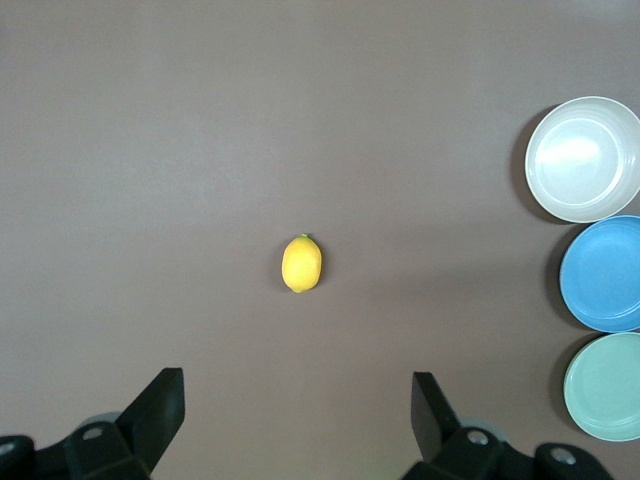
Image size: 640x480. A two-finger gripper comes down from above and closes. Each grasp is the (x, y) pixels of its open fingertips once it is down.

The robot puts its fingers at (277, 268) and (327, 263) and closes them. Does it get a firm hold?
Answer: Yes

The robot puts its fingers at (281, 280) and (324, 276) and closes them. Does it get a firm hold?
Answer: Yes

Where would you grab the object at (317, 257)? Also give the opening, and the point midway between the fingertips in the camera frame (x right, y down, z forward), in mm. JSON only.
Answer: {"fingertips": [[278, 263], [327, 263]], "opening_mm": 80, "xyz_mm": [-32, 31, 624]}

